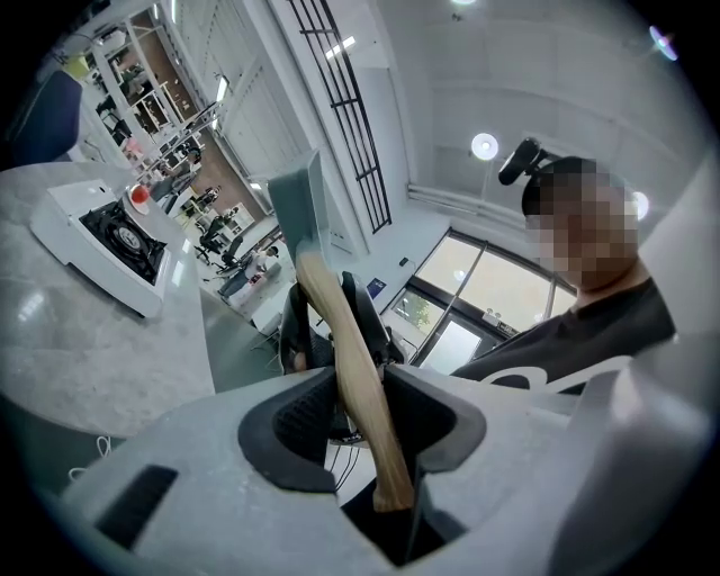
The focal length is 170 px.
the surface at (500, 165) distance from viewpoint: 237 centimeters
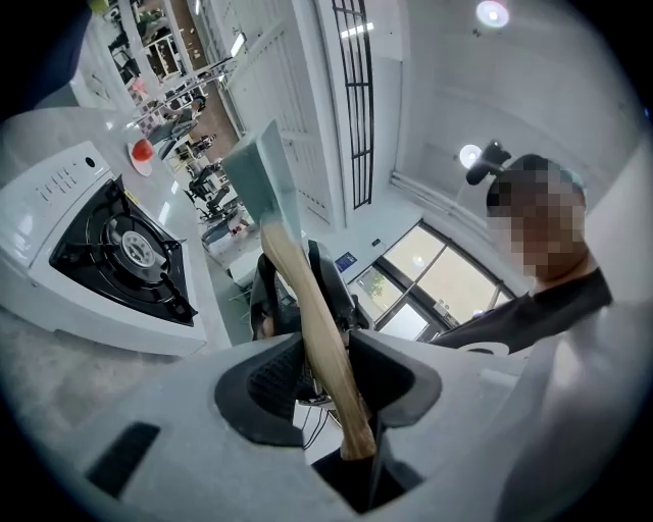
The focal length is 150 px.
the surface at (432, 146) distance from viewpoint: 295 centimeters
